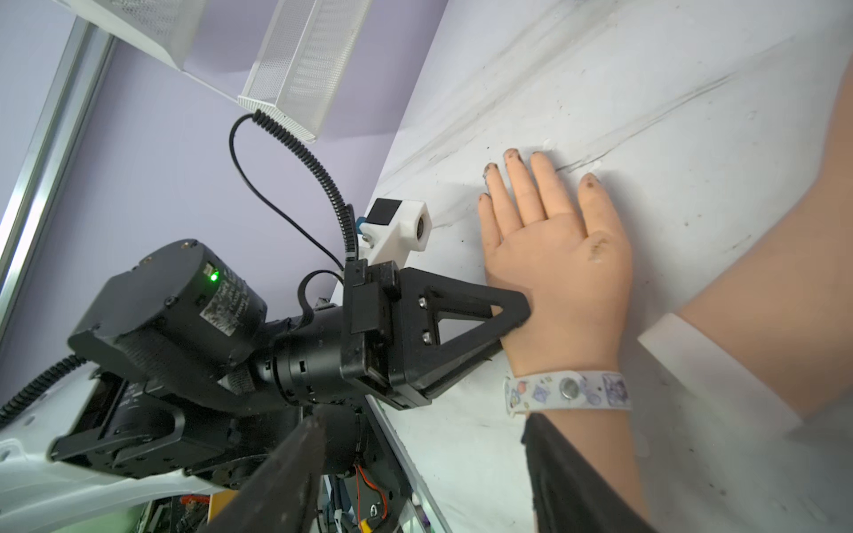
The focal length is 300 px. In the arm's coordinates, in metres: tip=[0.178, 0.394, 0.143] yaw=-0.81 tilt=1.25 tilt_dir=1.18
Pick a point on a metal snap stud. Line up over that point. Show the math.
Metal snap stud: pixel (568, 389)
Going straight down, the gripper lands at: (604, 449)
Error right in the image ≈ 0.012 m, after correcting for the viewing angle (in raw pixels, the point is left of the landing spot)
Error up in the image ≈ 0.021 m
Image right, in the arm's axes = (cos(yaw), sin(yaw)) = (cos(-0.81), sin(-0.81)) = (0.689, -0.724)
Image up, in the arm's axes = (-sin(yaw), cos(yaw)) = (0.724, 0.689)
Move = error right × image right + error up × image up = 0.012 × (0.689, -0.724) + 0.021 × (0.724, 0.689) = (0.023, 0.006) m
Target = tip + move = (0.178, 0.394) + (0.023, 0.006) = (0.201, 0.400) m
Distance to move = √(0.023² + 0.006²) = 0.024 m
Lined up to begin with (within 0.02 m)? 0.024 ≥ 0.02, so no
